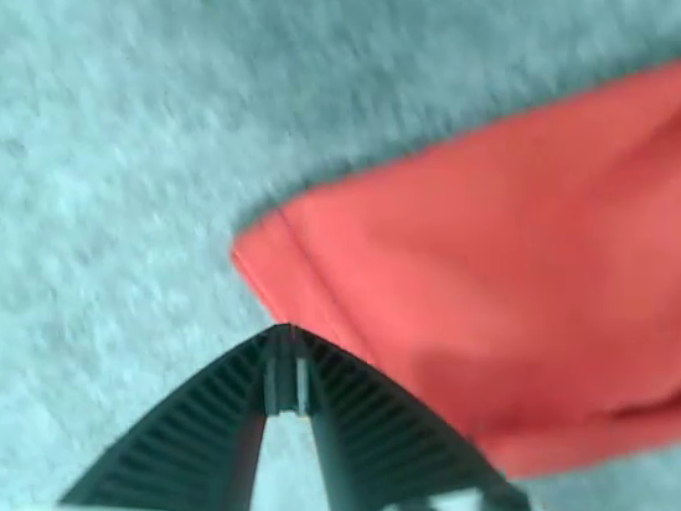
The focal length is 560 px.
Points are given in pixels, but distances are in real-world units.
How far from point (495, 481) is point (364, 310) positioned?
104 millimetres

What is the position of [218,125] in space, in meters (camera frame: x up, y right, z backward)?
(0.037, -0.035, -0.160)

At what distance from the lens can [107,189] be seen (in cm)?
16.6

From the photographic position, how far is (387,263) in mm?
177

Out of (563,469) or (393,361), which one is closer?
(393,361)

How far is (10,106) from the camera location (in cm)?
15.4

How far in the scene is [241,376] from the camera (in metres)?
0.11

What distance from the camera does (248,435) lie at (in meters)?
0.10

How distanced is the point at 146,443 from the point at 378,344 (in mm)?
109

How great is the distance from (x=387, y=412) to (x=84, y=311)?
0.405 feet

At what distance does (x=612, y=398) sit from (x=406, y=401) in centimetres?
13.4

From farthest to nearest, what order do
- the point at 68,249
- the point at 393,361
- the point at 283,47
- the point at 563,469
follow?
the point at 563,469 > the point at 393,361 > the point at 68,249 > the point at 283,47

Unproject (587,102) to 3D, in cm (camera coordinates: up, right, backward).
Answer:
(4.3, 6.9, -15.9)

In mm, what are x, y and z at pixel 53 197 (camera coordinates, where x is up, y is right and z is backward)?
(17, -86, -166)

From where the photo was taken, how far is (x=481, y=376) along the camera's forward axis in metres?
0.20

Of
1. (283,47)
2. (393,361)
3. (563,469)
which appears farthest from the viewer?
(563,469)

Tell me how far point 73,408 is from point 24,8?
13.2 centimetres

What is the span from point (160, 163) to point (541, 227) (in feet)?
0.39

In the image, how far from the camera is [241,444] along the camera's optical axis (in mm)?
96

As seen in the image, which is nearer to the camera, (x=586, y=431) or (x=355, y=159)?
(x=355, y=159)

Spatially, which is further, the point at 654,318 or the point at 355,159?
the point at 654,318

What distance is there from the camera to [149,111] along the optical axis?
0.515ft

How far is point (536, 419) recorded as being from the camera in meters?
0.21
